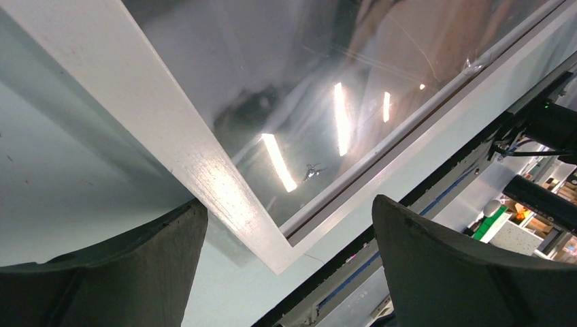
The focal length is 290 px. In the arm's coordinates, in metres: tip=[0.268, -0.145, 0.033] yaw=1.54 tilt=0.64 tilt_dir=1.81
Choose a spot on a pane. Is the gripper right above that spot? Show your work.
Pane: pixel (305, 74)
Spot straight below the gripper: (265, 177)
Gap right in the picture ≈ 0.026 m
Gap up in the picture ≈ 0.053 m
Picture right, in the arm's axes = (cos(yaw), sin(yaw)) = (cos(1.54), sin(1.54)) = (0.031, 1.000)
Picture up, in the arm's axes = (-sin(yaw), cos(yaw)) = (-1.000, 0.031)
Move = gap right · picture right + gap up · picture up = 0.026 · (0.031, 1.000) + 0.053 · (-1.000, 0.031) = (-0.052, 0.028) m
New position = tip + move = (0.268, -0.145) + (-0.052, 0.028) = (0.216, -0.117) m
Length of the move = √((-0.052)² + 0.028²) = 0.059 m
Lined up (within 0.02 m)? 0.059 ≥ 0.02, so no
